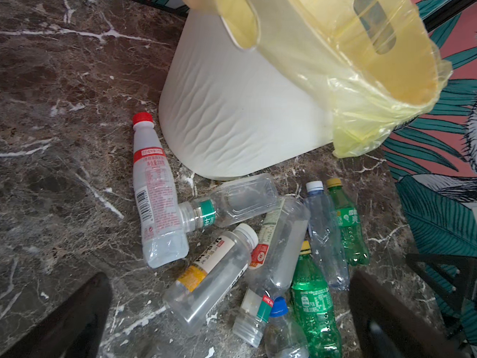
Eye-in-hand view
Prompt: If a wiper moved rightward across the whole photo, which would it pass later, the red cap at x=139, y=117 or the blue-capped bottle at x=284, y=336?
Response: The blue-capped bottle

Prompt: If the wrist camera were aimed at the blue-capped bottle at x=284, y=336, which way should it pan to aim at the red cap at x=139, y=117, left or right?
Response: Left

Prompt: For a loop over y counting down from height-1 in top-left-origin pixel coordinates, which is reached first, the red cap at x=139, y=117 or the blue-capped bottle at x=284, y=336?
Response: The blue-capped bottle

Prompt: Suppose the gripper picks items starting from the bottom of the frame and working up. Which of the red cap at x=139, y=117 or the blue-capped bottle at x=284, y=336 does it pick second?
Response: The red cap

